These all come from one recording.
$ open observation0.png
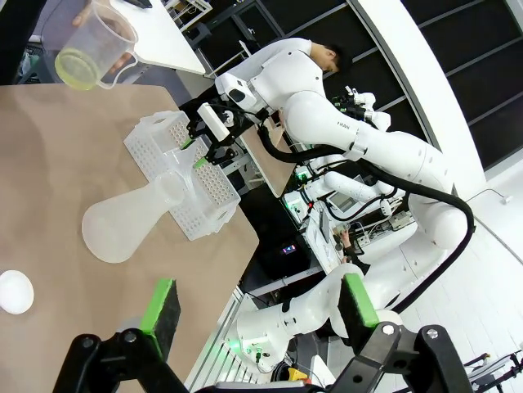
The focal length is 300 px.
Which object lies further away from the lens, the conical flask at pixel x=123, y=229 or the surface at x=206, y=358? I'd go with the surface at x=206, y=358.
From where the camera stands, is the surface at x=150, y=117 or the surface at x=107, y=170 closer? The surface at x=107, y=170, by the look of it.
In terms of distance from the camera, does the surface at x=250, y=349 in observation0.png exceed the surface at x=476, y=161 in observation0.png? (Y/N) N.
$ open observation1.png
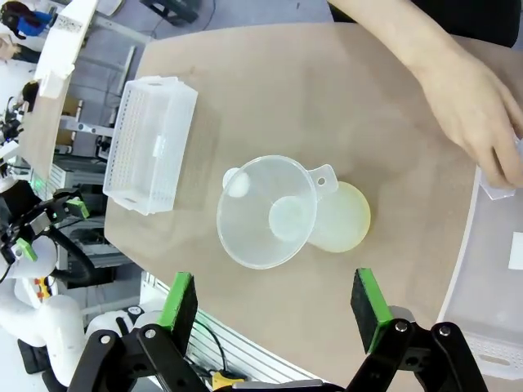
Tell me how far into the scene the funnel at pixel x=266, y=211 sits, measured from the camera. Approximately 12.0 in.
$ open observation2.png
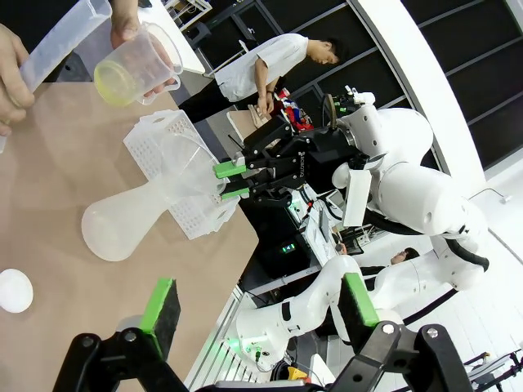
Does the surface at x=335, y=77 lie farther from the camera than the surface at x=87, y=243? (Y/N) Y.
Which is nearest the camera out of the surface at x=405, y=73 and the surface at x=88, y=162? The surface at x=88, y=162 is closer.
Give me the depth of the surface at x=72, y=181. The camera is 16.4 in from the surface at x=72, y=181.
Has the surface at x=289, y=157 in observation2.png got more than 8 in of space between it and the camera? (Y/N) Y.
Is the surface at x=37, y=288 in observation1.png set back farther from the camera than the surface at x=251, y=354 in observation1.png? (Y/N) Y.
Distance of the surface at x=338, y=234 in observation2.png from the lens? The depth is 103.8 in.
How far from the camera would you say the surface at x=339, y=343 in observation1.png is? 16.7 in from the camera.
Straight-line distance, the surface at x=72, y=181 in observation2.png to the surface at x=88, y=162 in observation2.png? Straight line: 2.6 in.
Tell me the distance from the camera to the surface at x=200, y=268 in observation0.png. About 24.3 in from the camera.
